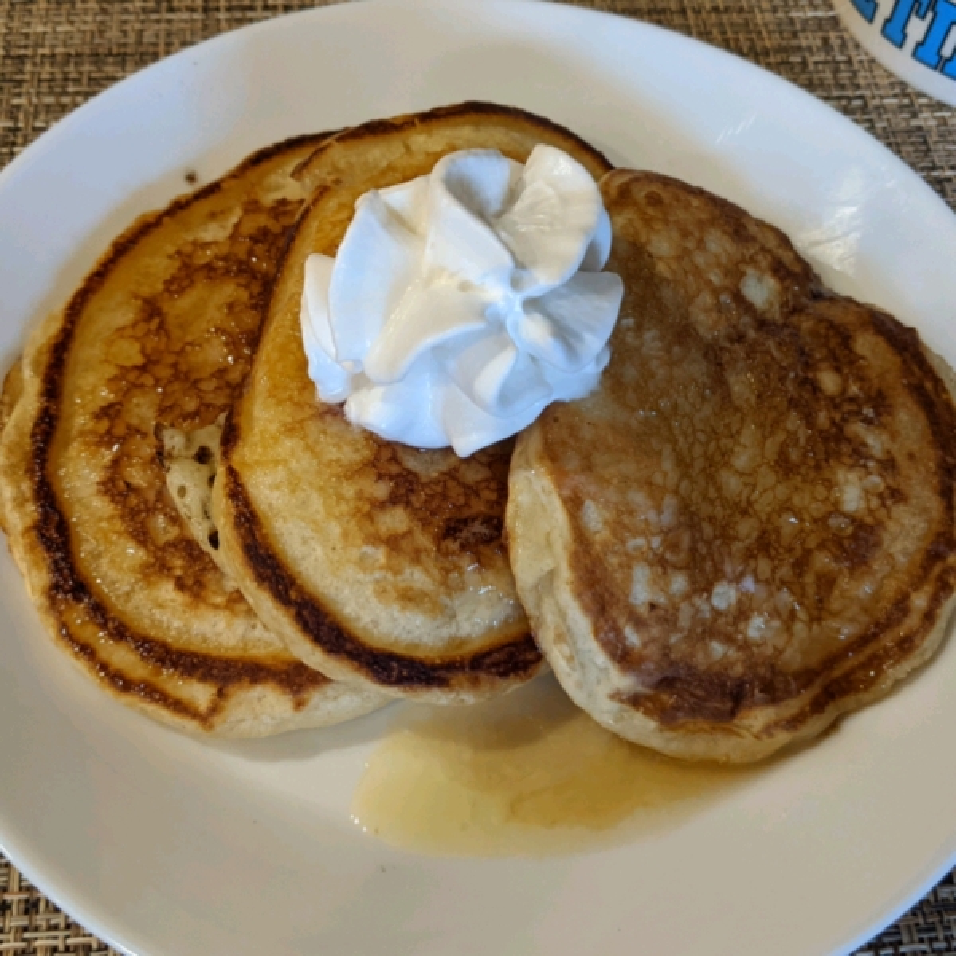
If you stretched a string from the whipped cream swirl at 464,301 straight to the syrup puddle on plate at 521,781, how long would it be? Answer in a sentence.
Answer:
The estimated distance from the syrup puddle on plate at 521,781 to the whipped cream swirl at 464,301 is 3.9in.
is pixel 199,148 behind the pancake at 367,496 depth-wise
Answer yes or no.
Answer:
Yes.
Can you tell how far the whipped cream swirl at 464,301 is from the camera? Answer in a sentence.
Answer:
Looking through the camera, the whipped cream swirl at 464,301 is about 9.9in away.
Tell me the distance from the camera to the syrup puddle on plate at 521,781. Answer in a sentence.
Answer:
The syrup puddle on plate at 521,781 lies at roughly 11.1in from the camera.
What is the depth value of pixel 880,168? Answer in a sentence.
Answer:
From the viewpoint of this photo, pixel 880,168 is 12.6in away.
Guess how far pixel 199,509 is from the lens. Answer in a sentence.
Answer:
As far as I can tell, pixel 199,509 is 11.1in from the camera.
